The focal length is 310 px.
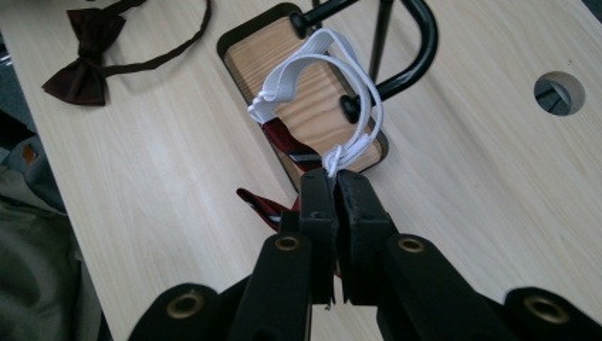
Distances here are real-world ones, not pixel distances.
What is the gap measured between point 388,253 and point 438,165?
0.905ft

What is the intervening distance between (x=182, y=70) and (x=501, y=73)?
13.84 inches

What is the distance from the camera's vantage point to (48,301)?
0.34 meters

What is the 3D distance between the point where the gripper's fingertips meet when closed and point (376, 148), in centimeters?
21.2

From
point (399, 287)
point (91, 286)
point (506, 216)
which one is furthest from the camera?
point (91, 286)

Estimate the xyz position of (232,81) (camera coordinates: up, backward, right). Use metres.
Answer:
(0.099, -0.345, -0.077)

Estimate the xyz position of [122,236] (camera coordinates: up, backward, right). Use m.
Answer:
(-0.069, -0.321, -0.186)

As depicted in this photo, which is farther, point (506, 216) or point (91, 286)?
point (91, 286)

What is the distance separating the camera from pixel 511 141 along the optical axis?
1.032 feet

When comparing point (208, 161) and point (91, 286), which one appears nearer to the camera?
point (208, 161)

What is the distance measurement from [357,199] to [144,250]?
0.30 metres

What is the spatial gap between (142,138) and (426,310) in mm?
353

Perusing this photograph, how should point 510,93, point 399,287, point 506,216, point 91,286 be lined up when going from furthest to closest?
point 91,286, point 510,93, point 506,216, point 399,287

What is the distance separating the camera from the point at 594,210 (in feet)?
0.97

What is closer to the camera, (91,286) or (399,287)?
(399,287)

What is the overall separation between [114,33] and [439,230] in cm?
42.4

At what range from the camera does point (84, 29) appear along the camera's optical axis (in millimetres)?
333

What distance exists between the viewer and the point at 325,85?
1.074 feet

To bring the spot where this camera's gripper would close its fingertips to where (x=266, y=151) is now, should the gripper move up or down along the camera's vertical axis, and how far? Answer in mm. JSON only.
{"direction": "up", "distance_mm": 27}

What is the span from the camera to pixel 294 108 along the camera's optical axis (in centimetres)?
32.5

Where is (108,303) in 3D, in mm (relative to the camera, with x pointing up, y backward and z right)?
(-134, -308, -193)

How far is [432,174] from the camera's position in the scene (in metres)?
0.31

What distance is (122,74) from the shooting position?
1.167 feet

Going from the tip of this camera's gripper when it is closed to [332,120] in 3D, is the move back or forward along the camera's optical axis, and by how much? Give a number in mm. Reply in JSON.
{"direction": "forward", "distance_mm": 208}

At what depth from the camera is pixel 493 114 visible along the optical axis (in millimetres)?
321

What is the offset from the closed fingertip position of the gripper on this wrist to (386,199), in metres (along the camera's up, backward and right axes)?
(-0.023, -0.200, 0.078)

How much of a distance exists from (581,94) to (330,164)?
13.95 inches
